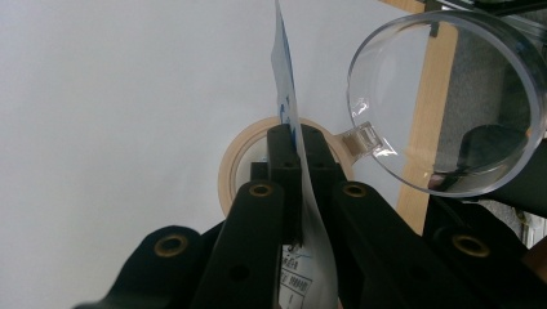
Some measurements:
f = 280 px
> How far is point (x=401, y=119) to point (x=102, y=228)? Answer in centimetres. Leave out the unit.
29.4
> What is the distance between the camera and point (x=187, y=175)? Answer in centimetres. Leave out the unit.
24.3
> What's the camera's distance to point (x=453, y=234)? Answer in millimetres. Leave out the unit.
63
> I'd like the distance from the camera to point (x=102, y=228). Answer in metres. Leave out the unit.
0.227
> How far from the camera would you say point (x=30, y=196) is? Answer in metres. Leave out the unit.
0.223
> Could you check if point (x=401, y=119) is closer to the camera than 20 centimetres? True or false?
false
